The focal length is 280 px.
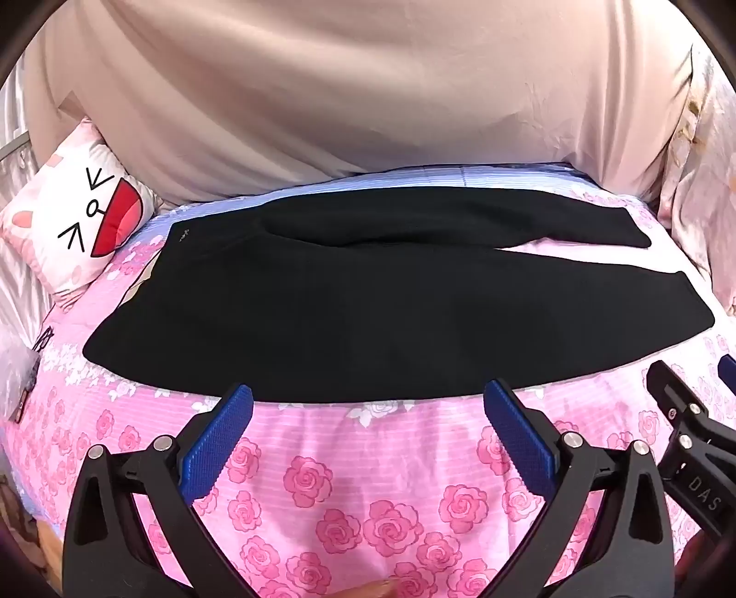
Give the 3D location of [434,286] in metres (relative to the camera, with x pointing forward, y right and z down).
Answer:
(0.272, 0.070, -0.014)

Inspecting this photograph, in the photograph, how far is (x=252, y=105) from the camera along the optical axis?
343 millimetres

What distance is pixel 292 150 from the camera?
43.1 cm

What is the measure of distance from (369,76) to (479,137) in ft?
0.669

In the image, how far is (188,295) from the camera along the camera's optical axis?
307 mm

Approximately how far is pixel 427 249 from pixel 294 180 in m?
0.321

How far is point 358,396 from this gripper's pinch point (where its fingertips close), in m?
0.087

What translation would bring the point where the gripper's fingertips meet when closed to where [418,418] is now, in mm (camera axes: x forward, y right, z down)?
(63, 41, 53)

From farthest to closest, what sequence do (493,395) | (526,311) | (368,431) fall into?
(526,311)
(368,431)
(493,395)

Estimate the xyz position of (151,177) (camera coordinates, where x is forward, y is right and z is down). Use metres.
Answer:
(0.475, -0.501, -0.290)

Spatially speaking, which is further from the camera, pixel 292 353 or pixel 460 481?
pixel 292 353

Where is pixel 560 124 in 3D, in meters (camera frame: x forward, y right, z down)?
(0.316, 0.330, -0.295)

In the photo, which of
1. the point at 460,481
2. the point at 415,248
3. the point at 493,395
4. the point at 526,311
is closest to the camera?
the point at 493,395

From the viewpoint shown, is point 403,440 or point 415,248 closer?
point 403,440

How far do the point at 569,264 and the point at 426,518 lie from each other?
309 mm

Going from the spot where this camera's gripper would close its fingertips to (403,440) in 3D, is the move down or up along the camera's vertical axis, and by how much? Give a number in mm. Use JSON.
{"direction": "down", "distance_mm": 66}

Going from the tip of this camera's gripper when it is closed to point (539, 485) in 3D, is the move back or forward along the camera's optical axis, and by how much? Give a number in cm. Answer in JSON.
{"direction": "back", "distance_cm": 7.4}

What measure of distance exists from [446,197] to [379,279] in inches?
7.66

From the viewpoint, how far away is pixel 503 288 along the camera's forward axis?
260 mm

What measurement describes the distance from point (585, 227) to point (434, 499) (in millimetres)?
412

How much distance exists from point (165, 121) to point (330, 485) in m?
0.614

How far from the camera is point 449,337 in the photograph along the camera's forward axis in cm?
23.3

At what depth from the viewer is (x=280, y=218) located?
0.350 metres

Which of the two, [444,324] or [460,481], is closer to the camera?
[460,481]

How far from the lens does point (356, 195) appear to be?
41.6 centimetres

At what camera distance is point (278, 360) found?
236 mm

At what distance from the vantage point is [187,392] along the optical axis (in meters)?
0.220
